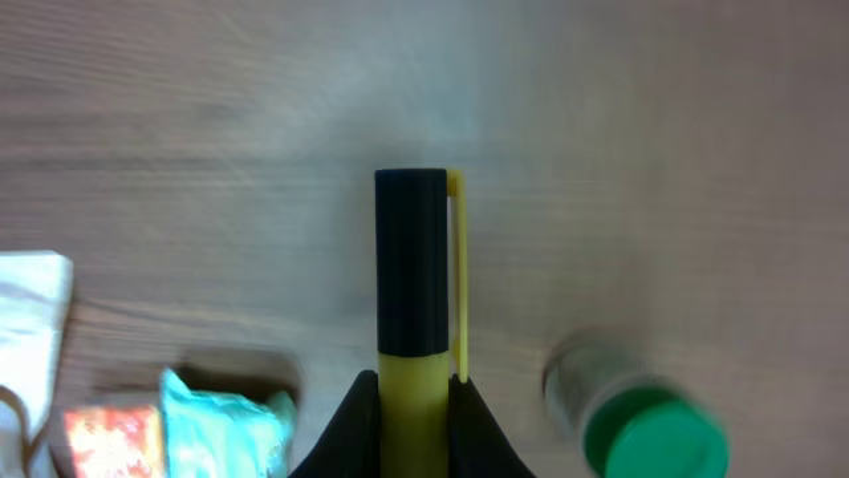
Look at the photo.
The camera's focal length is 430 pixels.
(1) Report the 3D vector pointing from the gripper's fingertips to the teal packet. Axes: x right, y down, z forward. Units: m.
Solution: (-0.110, 0.078, 0.150)
